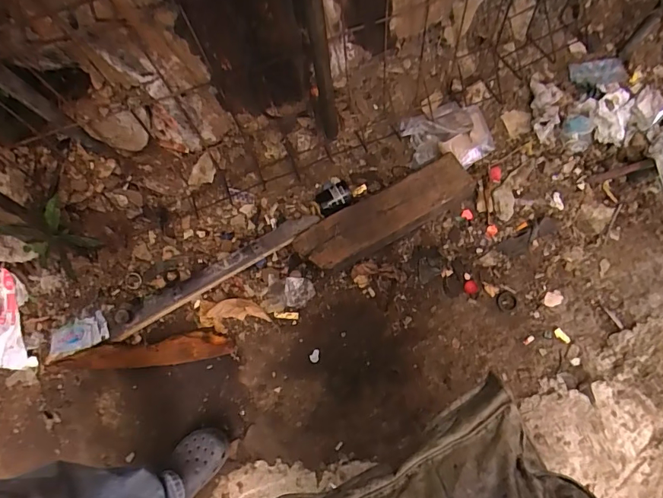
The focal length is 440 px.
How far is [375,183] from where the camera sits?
3.735 ft

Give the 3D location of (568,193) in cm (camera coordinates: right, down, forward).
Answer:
(61.0, -14.2, 114.2)

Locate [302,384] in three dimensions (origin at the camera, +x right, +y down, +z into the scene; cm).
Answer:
(-6.9, 31.7, 104.1)

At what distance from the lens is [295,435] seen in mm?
998

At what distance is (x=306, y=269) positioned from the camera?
1.124m

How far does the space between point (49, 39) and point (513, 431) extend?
83.2cm

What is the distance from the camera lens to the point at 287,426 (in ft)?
3.312

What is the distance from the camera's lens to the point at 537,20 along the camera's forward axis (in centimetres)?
105.4

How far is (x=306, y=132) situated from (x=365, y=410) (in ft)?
2.193

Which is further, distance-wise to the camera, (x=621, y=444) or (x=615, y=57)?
(x=615, y=57)

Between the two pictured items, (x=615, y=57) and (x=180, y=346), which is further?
(x=615, y=57)

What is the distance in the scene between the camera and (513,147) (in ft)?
3.770

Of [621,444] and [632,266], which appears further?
[632,266]

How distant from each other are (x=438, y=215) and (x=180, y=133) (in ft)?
2.109

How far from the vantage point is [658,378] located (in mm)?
1011

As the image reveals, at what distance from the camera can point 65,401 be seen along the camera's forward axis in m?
1.045

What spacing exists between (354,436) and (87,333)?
0.670 metres

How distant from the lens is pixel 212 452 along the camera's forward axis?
0.947 m

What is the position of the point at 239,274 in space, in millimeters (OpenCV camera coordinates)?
(-228, 63, 1105)

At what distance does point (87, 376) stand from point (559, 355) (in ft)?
3.672

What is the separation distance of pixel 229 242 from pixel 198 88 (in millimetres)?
381
